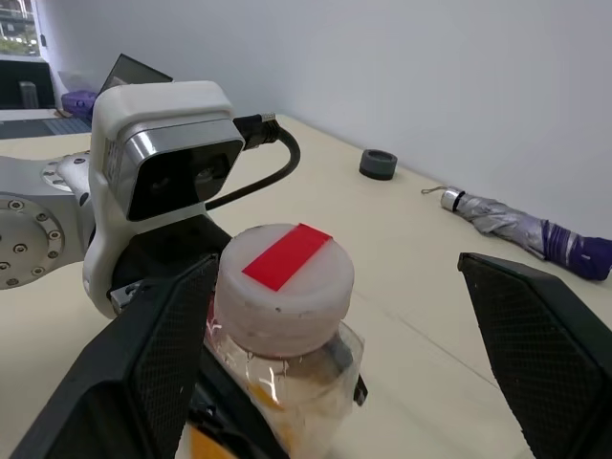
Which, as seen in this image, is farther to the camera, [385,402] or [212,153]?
[385,402]

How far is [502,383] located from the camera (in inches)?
3.27

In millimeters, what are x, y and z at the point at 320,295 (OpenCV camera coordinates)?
(6, 19, 110)

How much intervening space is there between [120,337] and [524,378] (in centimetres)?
7.7

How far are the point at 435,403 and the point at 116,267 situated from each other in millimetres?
249

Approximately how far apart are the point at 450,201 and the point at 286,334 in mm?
544

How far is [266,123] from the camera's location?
17.6 cm

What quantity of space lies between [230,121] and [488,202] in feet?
1.71

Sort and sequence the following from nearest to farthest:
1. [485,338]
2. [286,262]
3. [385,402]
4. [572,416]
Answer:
[572,416] → [485,338] → [286,262] → [385,402]

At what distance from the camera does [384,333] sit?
1.130 ft

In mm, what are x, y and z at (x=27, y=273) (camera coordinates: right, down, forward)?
(-151, 24, 206)

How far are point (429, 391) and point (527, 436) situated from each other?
24.6 centimetres

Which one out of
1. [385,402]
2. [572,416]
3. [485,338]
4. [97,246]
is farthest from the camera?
[385,402]

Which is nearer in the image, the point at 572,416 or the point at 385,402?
the point at 572,416

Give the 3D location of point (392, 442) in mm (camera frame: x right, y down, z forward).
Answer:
(62, 144, 254)

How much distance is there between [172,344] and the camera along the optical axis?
0.236 feet

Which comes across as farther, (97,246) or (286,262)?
(97,246)

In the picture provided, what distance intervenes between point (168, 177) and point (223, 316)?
0.180 ft

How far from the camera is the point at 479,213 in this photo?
1.835 feet

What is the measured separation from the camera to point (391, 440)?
256 millimetres

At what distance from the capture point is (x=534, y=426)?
0.235 ft

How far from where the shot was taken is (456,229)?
552mm

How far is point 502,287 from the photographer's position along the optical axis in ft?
0.28
